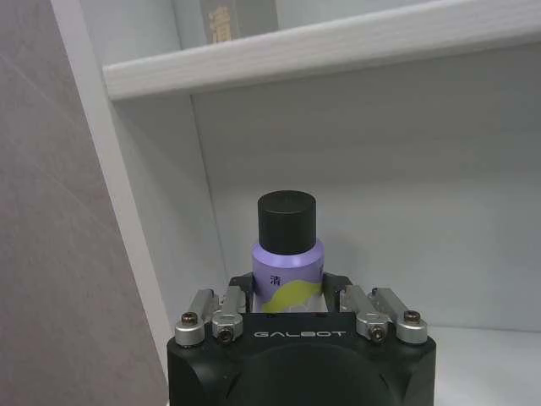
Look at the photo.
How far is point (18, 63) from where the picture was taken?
roughly 0.301 meters

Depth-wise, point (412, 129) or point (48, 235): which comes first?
point (412, 129)

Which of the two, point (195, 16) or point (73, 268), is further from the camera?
point (73, 268)

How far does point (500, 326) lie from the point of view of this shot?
roughly 0.249 meters

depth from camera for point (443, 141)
roughly 0.217 meters

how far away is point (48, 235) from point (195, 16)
roughly 0.288 meters

